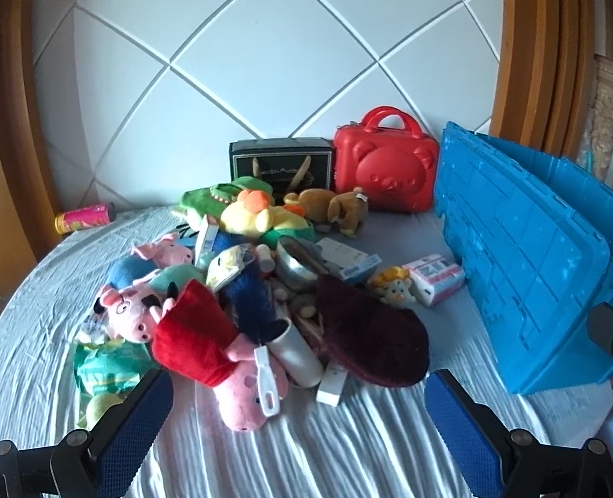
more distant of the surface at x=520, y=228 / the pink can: the pink can
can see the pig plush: yes
